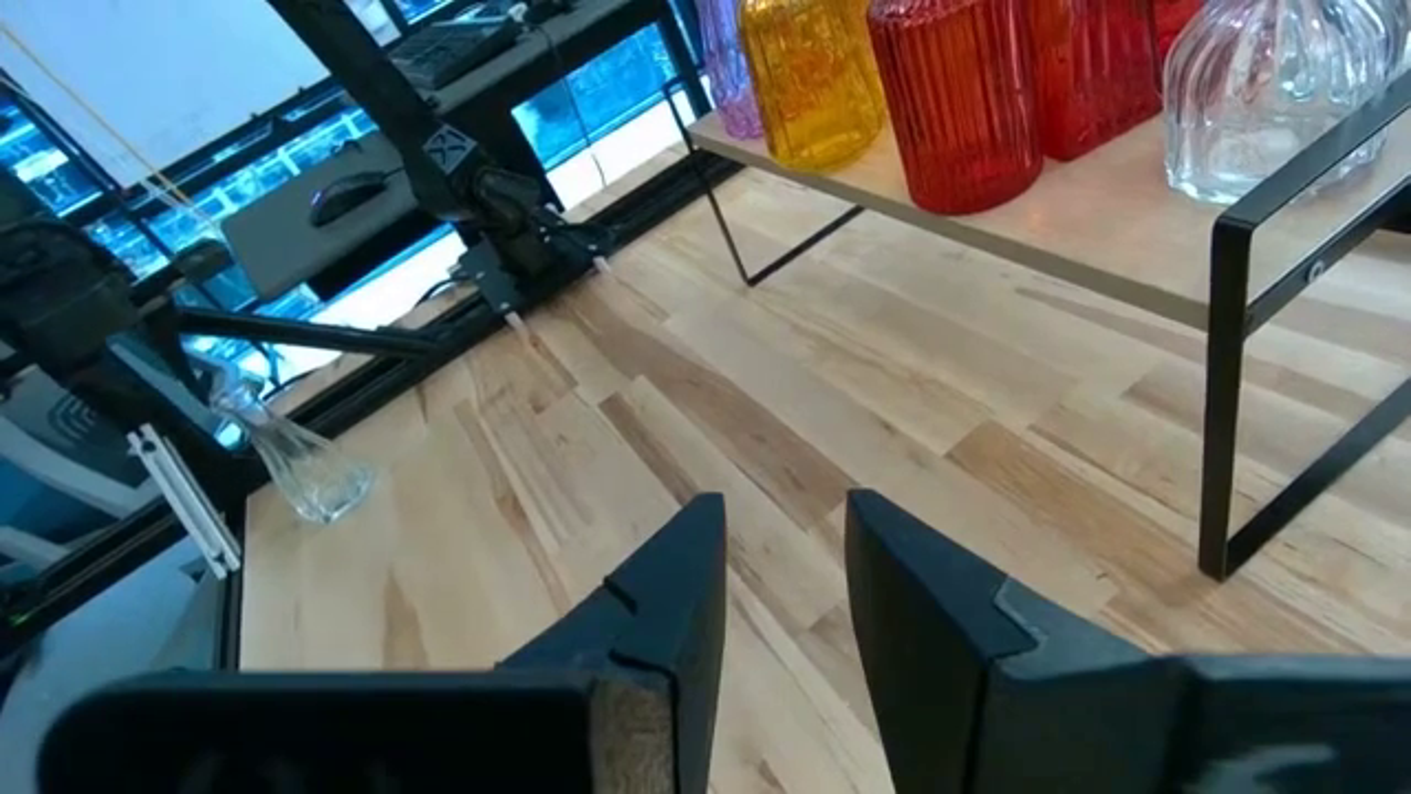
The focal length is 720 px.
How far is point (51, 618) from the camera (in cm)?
65.8
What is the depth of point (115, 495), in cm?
167.3
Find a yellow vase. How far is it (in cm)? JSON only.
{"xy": [805, 43], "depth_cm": 36.1}
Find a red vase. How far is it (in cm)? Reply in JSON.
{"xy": [949, 43], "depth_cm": 27.6}
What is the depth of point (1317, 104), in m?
0.23
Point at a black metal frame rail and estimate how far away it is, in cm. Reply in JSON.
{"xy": [1242, 316], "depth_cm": 21.9}
